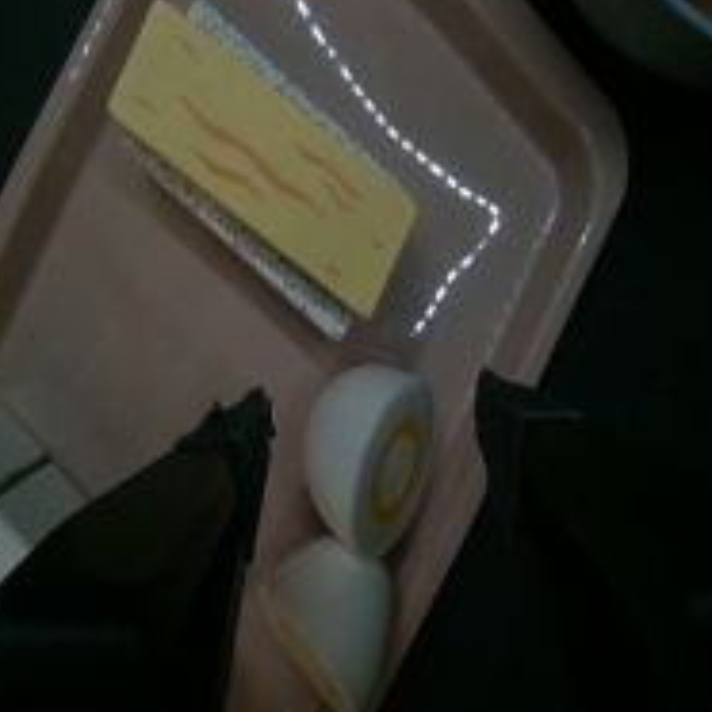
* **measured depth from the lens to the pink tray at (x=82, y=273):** 17 centimetres
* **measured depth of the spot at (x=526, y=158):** 18 centimetres
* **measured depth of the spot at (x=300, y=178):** 14 centimetres
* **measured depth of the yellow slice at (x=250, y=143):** 14 centimetres
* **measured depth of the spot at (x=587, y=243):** 17 centimetres
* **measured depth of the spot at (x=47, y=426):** 17 centimetres
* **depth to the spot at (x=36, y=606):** 7 centimetres
